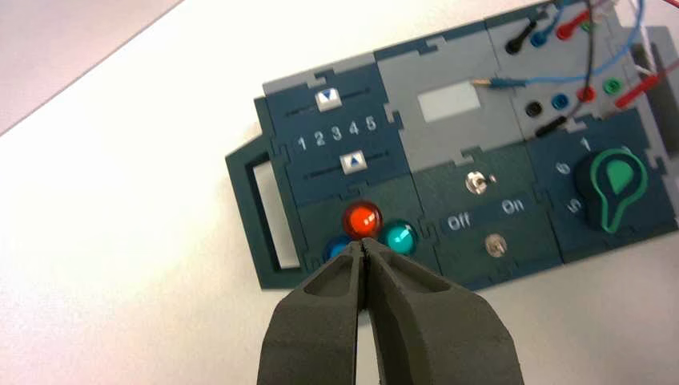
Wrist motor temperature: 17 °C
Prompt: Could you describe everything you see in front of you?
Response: A dark blue and grey panel made of interlocking pieces lies on a pale surface, with a handle-like opening at one end. It holds sliders beside the numbers 1 to 5, round coloured buttons, metal toggles, a green knob and coloured cables with sockets. My dark gripper reaches in from the bottom of the view.

Prompt: Which of the look-alike toggle at <496, 244> and the surface at <61, 213> is at the greater distance from the camera?
Response: the surface at <61, 213>

Prompt: How much distance separates the camera from the surface at <311, 342>?
Response: 70 millimeters

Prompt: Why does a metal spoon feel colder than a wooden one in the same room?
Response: Metal conducts heat away from your hand faster than wood does, so it feels colder.

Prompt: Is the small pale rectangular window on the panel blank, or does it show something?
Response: It looks blank

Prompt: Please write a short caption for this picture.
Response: A robot gripper hovers over a puzzle-like control panel with buttons, sliders, toggles and cables.

Prompt: What's the distance to the top switch at <478, 184> from the camera position?
Response: 286 millimeters

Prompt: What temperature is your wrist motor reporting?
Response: 17 °C

Prompt: What's nearer the camera in this picture, the surface at <272, 46> or the surface at <661, 190>?
Response: the surface at <661, 190>

